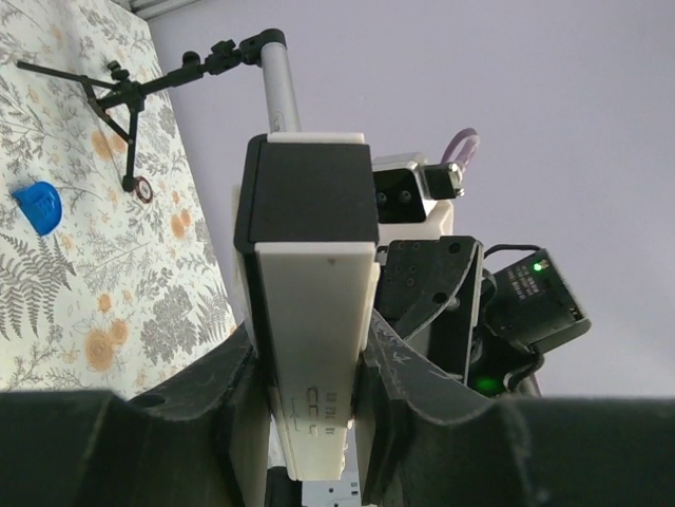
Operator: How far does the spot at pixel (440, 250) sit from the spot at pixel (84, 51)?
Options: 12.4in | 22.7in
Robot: 22.7in
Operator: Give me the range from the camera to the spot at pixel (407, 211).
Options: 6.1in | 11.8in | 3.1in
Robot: 11.8in
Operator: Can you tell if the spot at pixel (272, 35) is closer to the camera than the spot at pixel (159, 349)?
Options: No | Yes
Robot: Yes
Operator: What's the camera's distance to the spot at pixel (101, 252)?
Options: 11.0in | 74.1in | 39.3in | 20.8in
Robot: 20.8in
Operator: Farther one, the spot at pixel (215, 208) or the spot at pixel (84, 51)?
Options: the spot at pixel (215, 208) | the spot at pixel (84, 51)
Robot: the spot at pixel (215, 208)
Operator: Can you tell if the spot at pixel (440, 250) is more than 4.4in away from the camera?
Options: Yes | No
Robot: Yes
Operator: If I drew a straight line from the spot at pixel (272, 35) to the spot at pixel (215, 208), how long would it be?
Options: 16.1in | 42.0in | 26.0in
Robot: 16.1in
